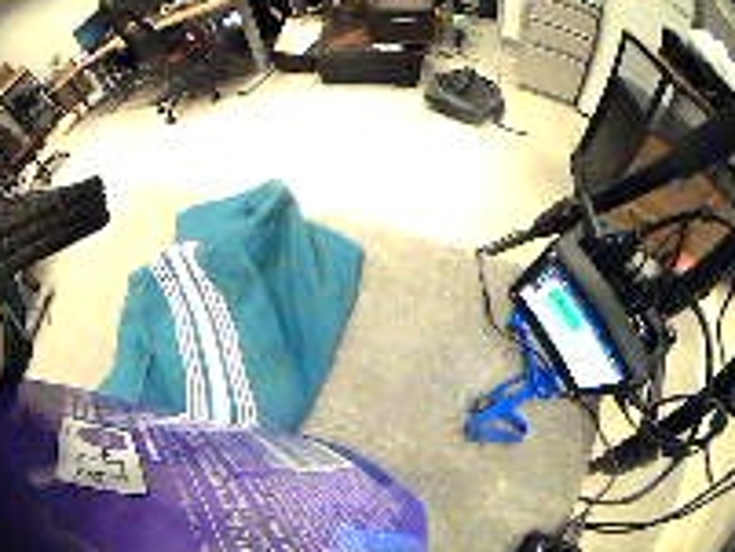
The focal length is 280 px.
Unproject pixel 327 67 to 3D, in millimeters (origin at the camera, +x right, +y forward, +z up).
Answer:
(-185, 1381, 1239)

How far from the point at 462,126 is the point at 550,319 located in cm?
130.7

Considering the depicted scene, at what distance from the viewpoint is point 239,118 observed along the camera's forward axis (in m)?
1.489

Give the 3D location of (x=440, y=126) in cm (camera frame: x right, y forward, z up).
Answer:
(37.9, 125.3, 72.5)

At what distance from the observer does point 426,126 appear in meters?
1.261

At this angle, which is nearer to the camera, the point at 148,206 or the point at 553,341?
the point at 553,341

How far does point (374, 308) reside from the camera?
28.5 cm

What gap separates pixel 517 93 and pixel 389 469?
1.936 metres

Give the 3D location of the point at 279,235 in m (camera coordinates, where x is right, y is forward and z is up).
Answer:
(-0.082, 0.252, 0.039)

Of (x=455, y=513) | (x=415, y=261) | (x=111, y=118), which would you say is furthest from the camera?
(x=111, y=118)

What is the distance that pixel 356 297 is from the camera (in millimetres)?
289

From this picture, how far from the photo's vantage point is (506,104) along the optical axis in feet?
4.338

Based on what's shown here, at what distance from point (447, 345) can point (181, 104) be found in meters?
2.701

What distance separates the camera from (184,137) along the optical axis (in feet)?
4.930

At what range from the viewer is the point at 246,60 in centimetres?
194.2

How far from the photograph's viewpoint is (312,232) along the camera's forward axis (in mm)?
303

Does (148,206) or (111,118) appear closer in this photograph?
(148,206)

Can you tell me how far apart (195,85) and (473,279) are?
2.783m

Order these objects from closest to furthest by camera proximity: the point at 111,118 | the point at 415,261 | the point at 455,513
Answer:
the point at 455,513 < the point at 415,261 < the point at 111,118

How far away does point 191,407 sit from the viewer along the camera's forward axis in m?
0.207

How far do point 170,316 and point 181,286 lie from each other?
0.037 meters

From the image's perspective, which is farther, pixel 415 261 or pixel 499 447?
pixel 415 261

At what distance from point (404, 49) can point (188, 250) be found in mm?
1604
